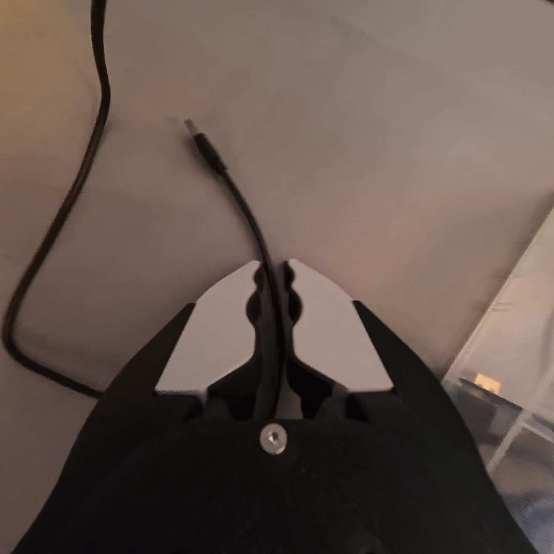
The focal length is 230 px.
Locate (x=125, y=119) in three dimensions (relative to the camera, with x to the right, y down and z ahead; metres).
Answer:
(-0.106, -0.110, 0.162)

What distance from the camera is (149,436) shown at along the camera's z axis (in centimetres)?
5.4

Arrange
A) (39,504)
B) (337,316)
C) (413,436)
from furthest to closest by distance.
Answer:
(39,504), (337,316), (413,436)

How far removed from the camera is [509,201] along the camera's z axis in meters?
0.14

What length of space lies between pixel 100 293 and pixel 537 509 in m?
0.22

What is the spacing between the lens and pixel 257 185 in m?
0.15

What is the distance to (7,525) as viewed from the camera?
14.6 cm

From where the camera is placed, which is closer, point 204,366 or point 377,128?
point 204,366

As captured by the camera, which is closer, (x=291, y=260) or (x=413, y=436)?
(x=413, y=436)

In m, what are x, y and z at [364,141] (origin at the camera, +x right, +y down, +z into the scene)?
(0.057, -0.088, 0.151)

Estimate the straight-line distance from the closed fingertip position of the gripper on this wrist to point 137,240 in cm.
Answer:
9.4

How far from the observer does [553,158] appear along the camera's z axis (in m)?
0.14

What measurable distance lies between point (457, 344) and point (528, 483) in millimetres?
73

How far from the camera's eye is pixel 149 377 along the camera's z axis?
6.7cm

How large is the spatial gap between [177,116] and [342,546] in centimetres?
21.2

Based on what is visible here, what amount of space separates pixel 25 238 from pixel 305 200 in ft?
0.63

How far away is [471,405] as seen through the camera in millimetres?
117

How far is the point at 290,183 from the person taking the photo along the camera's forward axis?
0.15 meters

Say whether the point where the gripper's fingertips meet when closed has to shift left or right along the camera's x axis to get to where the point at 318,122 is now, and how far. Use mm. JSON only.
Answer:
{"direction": "right", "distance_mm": 29}

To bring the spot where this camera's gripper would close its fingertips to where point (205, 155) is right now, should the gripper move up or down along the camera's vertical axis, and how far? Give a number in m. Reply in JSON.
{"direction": "up", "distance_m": 0.072}

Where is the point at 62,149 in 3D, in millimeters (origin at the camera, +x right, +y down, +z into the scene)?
(-151, -89, 163)

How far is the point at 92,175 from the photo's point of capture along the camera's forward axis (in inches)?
6.31

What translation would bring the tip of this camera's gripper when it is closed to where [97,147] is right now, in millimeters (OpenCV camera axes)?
(-123, -83, 16)

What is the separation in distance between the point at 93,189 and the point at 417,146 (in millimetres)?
218

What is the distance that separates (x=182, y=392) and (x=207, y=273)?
9.6 cm

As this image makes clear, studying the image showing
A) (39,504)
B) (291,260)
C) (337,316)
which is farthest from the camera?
(39,504)

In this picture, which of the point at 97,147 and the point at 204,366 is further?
the point at 97,147
